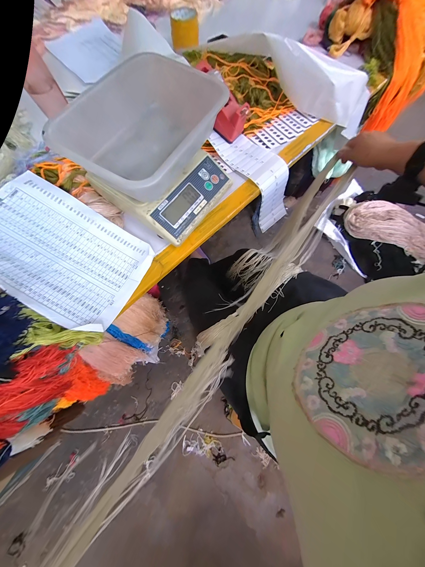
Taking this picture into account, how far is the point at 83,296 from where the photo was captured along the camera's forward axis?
336 millimetres

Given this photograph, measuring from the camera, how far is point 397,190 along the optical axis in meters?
0.378

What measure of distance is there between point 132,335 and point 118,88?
1.799ft

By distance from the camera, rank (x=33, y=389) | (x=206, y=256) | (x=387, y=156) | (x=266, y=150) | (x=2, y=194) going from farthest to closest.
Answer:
(x=206, y=256)
(x=266, y=150)
(x=387, y=156)
(x=2, y=194)
(x=33, y=389)

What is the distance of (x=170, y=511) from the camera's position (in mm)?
786

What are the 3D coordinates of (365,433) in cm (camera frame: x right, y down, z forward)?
(11.9, 11.7, 14.6)

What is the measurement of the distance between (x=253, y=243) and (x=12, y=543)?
1.582 meters

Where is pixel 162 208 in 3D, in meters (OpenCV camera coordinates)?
(-0.096, -0.144, 0.362)

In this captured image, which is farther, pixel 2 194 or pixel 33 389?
pixel 2 194

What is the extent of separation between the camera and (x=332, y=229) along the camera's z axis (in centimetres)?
108.9

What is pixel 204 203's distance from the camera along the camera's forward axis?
393 millimetres

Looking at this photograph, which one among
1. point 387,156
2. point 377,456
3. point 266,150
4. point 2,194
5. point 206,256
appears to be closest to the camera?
point 377,456

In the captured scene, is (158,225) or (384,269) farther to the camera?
(384,269)

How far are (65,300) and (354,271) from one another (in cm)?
128.6

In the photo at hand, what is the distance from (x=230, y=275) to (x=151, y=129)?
0.431 meters

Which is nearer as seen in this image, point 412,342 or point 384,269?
point 412,342

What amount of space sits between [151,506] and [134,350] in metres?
0.750

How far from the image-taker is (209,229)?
0.414 m

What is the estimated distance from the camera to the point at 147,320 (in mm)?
556

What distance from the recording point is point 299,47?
42.3 centimetres

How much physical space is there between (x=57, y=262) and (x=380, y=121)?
3.486 ft

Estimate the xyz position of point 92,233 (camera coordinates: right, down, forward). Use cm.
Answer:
(-23.6, -9.8, 37.0)

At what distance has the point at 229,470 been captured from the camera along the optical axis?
0.771 metres
